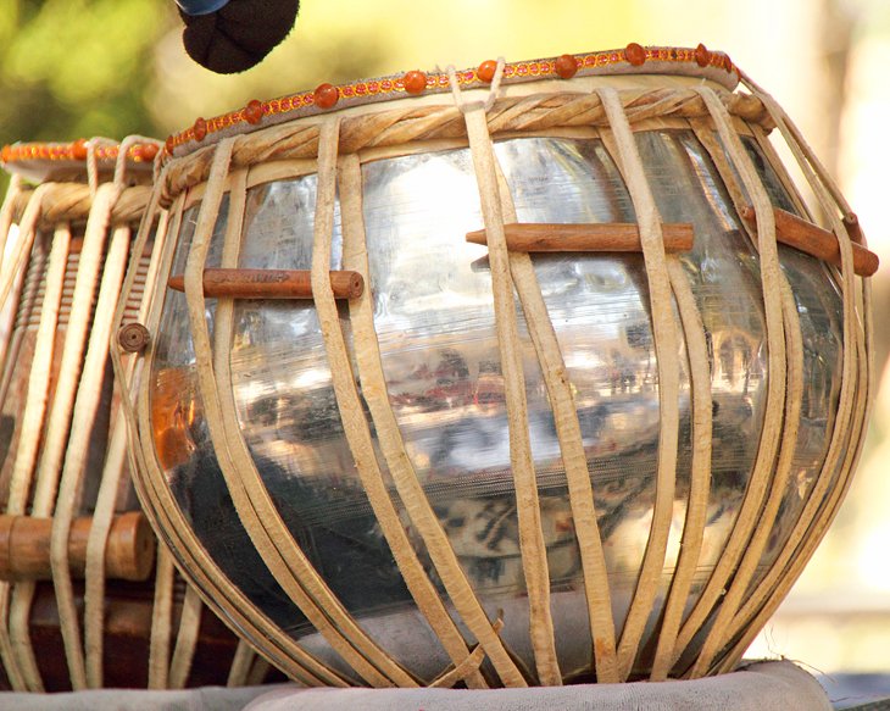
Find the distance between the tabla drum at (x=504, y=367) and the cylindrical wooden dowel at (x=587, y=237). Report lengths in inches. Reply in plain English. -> The distance from the tabla drum at (x=504, y=367) to the cylindrical wooden dowel at (x=587, y=237) is 2.2 in.
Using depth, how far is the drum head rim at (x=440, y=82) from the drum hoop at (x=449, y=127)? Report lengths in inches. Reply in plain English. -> The distance from the drum head rim at (x=440, y=82) to the drum hoop at (x=449, y=127) is 0.8 in.
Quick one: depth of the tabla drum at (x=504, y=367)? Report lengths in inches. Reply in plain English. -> The camera sees the tabla drum at (x=504, y=367) at a depth of 25.9 in.
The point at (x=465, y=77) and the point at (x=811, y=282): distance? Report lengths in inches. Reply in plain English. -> The straight-line distance between the point at (x=465, y=77) and the point at (x=811, y=282) is 6.1 in.
